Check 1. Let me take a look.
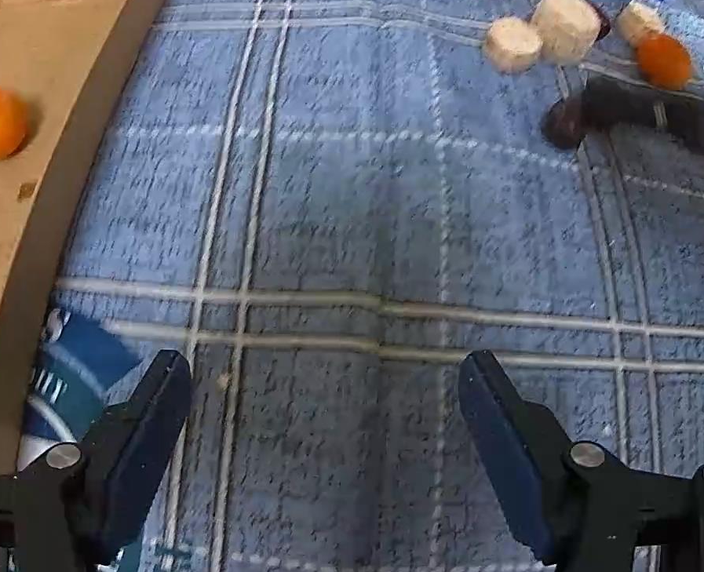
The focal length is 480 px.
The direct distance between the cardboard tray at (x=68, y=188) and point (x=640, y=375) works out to 225 mm.
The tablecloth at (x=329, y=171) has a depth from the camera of 179 mm.
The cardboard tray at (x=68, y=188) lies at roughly 154 mm from the camera.
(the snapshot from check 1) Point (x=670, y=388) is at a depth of 156 mm.
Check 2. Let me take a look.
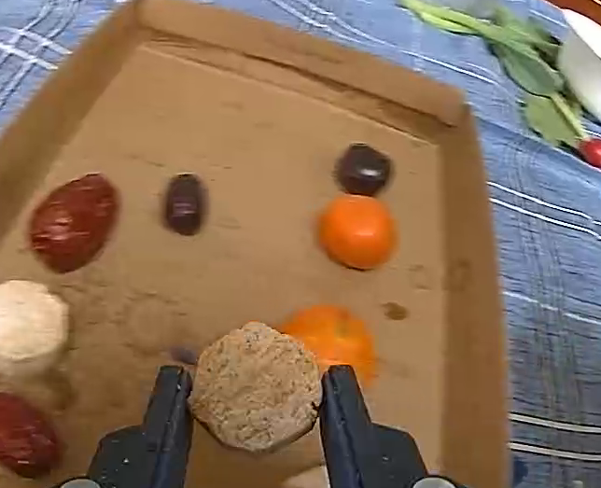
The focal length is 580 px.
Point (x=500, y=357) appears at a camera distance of 206 mm.
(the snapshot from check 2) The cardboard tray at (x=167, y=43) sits 318 mm from the camera.
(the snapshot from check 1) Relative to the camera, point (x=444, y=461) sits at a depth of 145 mm.
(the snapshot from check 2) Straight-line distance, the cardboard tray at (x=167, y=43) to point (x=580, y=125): 319 mm.
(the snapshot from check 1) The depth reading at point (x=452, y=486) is 142 mm.
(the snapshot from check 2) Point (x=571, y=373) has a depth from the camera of 260 mm.
